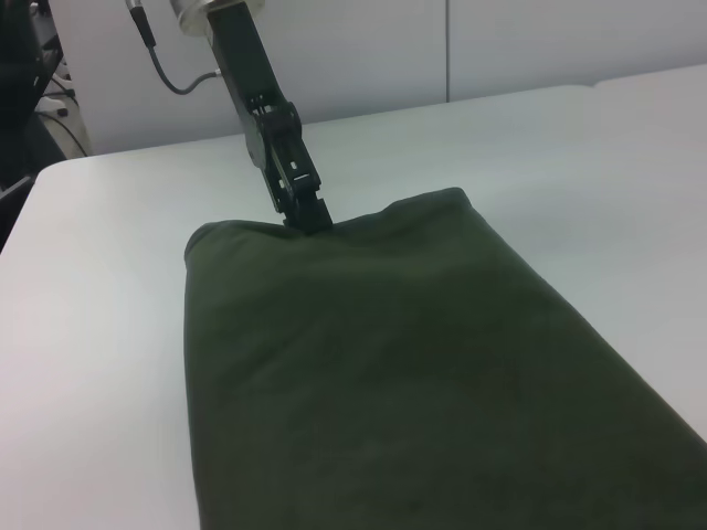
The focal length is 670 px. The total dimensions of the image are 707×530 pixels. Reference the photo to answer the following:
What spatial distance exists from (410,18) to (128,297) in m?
0.457

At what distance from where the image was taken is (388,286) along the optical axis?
0.406 meters

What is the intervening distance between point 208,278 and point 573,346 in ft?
0.717

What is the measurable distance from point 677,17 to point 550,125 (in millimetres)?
266

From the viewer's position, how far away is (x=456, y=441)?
0.300 m

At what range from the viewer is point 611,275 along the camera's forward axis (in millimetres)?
414

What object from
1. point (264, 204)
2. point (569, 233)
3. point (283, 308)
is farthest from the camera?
point (264, 204)

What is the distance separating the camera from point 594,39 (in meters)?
0.777

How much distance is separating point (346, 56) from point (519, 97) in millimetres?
197

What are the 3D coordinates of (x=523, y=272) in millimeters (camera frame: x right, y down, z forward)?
(101, 3, 415)

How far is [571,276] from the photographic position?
416 millimetres

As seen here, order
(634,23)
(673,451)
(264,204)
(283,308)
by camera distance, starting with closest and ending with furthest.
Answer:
(673,451)
(283,308)
(264,204)
(634,23)

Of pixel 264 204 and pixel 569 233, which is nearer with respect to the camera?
pixel 569 233

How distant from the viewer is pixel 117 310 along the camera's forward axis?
16.79 inches

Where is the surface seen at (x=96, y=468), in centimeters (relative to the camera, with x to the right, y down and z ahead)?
(-12.1, 9.3, 31.1)

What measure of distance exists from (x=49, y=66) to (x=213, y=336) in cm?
122.3

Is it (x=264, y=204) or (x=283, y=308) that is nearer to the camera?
(x=283, y=308)

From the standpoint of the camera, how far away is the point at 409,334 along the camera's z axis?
37.0 centimetres

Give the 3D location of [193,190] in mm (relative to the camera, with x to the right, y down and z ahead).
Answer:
(-146, -67, 588)

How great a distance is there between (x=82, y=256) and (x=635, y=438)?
389mm

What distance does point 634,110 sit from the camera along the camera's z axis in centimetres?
67.4

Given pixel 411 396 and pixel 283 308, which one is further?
pixel 283 308

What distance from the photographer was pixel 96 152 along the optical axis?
731mm
